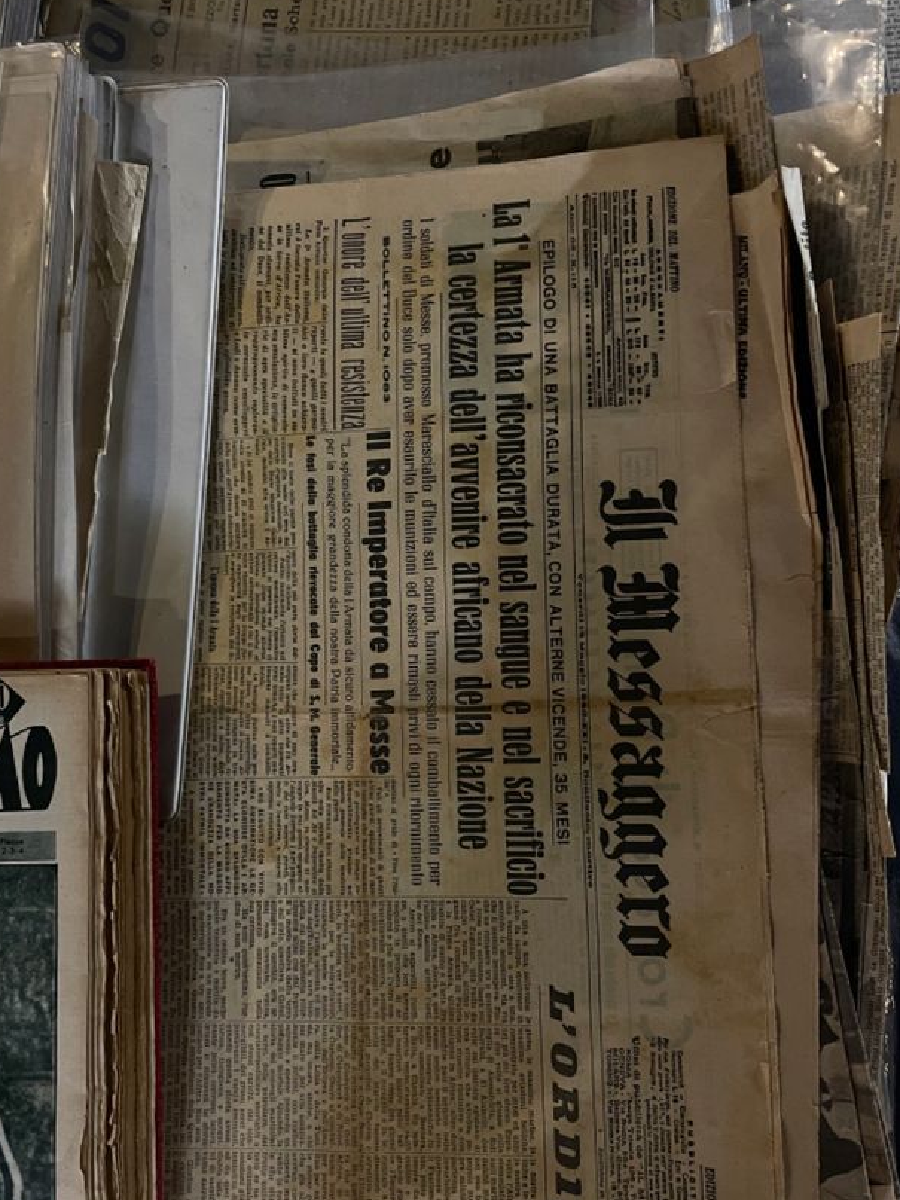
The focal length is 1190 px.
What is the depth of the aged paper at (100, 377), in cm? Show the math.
Edges: (113, 160), (80, 606)
True size ≈ 20.5 cm
Apparent size = √((113 - 80)² + (606 - 160)²) = 447 px
Distance = focal length · true size / apparent size = 1190 · 20.5 / 447 = 54.6 cm
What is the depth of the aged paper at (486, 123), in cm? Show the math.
Edges: (228, 175), (689, 91)
True size ≈ 22.6 cm
Apparent size = √((689 - 228)² + (175 - 91)²) = 469 px
Distance = focal length · true size / apparent size = 1190 · 22.6 / 469 = 57.3 cm
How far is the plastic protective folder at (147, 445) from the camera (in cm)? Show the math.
Edges: (212, 79), (165, 815)
True size ≈ 34.2 cm
Apparent size = √((212 - 165)² + (815 - 79)²) = 737 px
Distance = focal length · true size / apparent size = 1190 · 34.2 / 737 = 55.2 cm
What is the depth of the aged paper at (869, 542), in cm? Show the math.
Edges: (872, 313), (881, 769)
True size ≈ 19.7 cm
Apparent size = √((881 - 872)² + (769 - 313)²) = 456 px
Distance = focal length · true size / apparent size = 1190 · 19.7 / 456 = 51.4 cm
